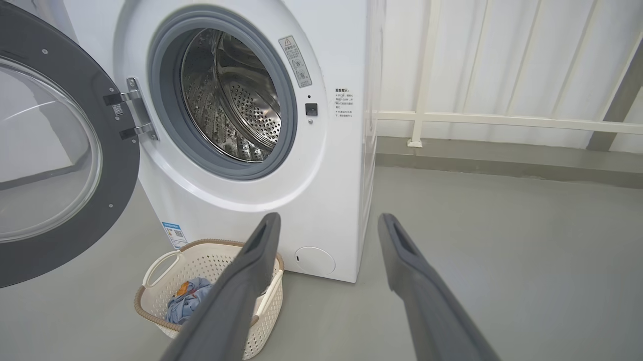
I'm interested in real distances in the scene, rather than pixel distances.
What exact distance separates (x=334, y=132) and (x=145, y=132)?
0.42 meters

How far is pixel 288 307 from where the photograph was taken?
0.58 m

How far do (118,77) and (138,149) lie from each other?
146 mm

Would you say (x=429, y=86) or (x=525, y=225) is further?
(x=429, y=86)

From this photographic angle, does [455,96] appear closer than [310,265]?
No

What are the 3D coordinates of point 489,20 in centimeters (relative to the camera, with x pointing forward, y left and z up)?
(94.0, -65.2, 61.3)

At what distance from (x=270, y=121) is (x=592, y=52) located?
1.24 meters

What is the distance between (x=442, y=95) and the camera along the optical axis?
1.13 metres

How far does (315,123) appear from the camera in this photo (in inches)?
17.41

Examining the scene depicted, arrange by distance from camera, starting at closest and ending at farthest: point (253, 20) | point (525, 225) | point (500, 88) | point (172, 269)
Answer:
1. point (253, 20)
2. point (172, 269)
3. point (525, 225)
4. point (500, 88)

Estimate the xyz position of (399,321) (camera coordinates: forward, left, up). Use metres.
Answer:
(0.536, -0.170, -0.313)

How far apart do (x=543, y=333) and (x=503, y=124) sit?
86.2 centimetres

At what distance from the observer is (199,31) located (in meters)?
0.47

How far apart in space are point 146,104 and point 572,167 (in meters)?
1.48

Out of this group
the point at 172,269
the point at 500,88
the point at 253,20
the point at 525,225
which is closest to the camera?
the point at 253,20

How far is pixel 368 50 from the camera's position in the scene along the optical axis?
0.36 meters

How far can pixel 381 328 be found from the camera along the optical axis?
528 mm

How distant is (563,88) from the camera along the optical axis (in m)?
0.94

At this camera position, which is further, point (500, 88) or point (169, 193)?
point (500, 88)

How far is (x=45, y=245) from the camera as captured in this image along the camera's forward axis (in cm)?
40.5

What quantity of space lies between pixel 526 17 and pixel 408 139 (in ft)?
2.12

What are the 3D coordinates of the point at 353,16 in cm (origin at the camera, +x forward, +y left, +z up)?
(33.5, -4.3, 21.9)

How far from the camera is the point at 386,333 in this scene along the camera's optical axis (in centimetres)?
51.8
